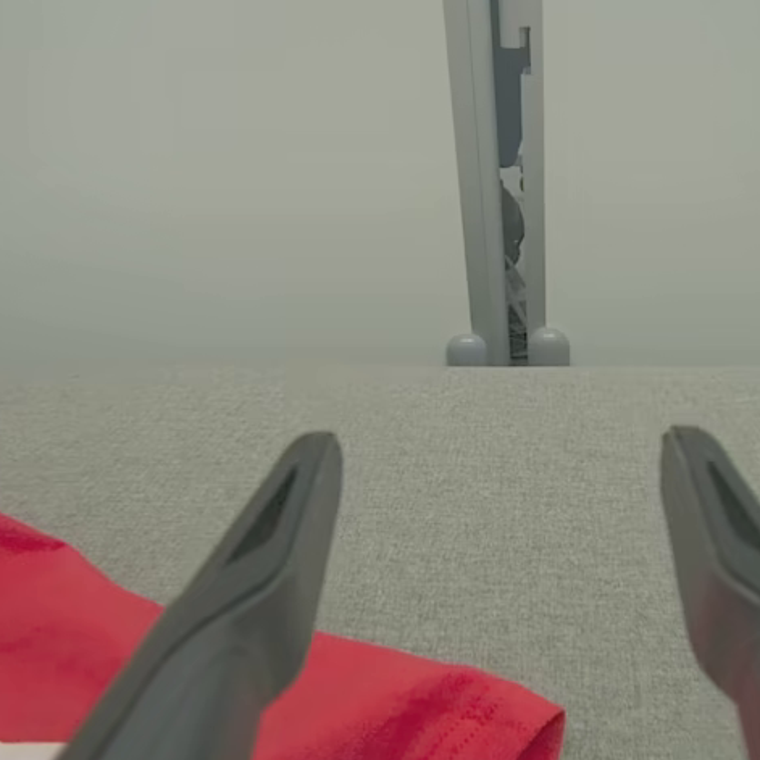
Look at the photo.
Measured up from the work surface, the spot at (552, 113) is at 8.5 cm.
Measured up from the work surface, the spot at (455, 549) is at 0.0 cm.
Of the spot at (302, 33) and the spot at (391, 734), the spot at (302, 33) is higher.
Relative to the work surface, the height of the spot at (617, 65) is 12.2 cm.
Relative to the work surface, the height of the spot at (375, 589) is 0.0 cm.
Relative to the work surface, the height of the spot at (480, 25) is 15.2 cm.
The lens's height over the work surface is 20.1 cm.
